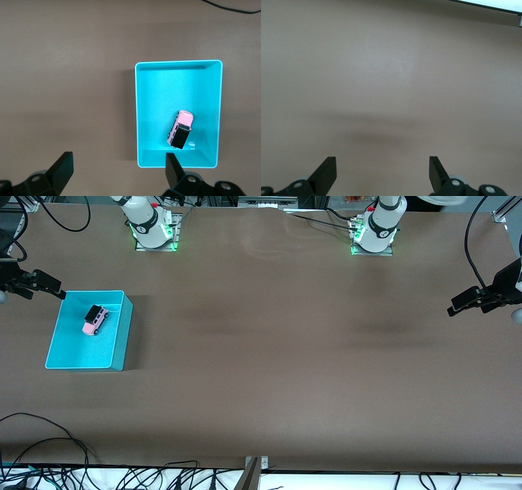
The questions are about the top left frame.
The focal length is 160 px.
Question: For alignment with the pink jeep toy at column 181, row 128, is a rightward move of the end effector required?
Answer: yes

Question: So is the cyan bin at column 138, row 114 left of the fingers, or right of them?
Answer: right

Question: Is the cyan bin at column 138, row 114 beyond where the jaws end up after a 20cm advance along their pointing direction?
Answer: yes

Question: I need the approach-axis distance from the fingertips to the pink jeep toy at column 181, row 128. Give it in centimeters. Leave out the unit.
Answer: 31.2

